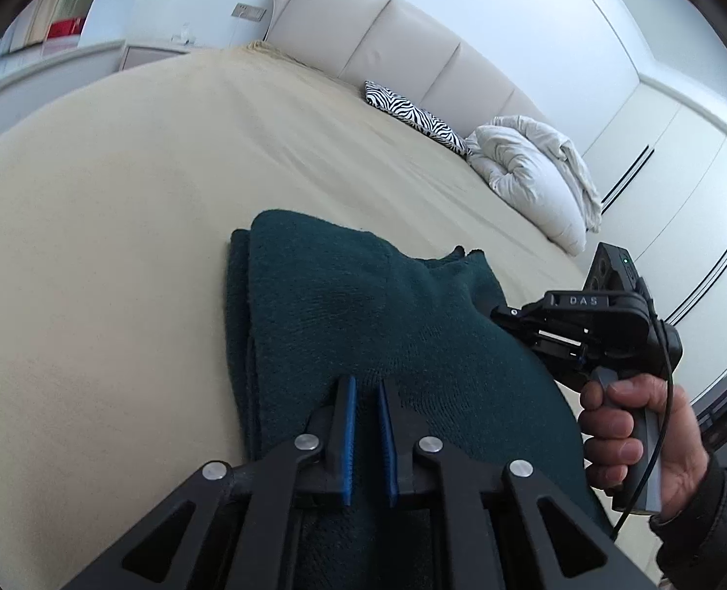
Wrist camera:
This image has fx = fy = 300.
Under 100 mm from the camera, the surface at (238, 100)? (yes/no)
no
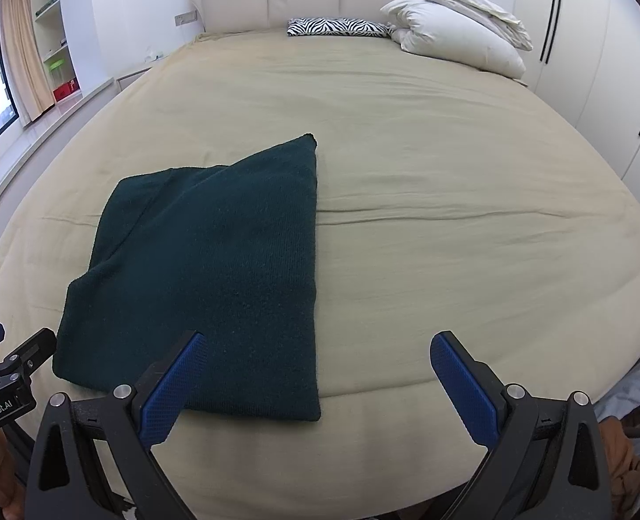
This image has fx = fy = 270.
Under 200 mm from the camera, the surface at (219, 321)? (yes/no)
yes
